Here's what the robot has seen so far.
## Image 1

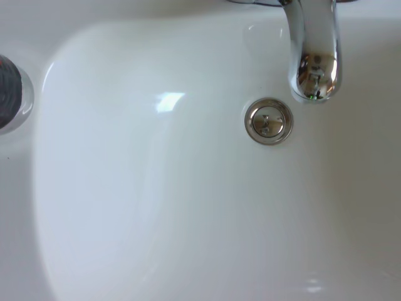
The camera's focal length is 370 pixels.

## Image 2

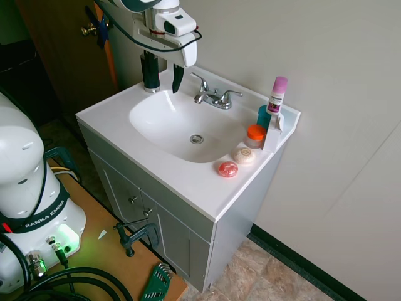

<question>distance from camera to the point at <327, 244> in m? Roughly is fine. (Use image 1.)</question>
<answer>around 0.35 m</answer>
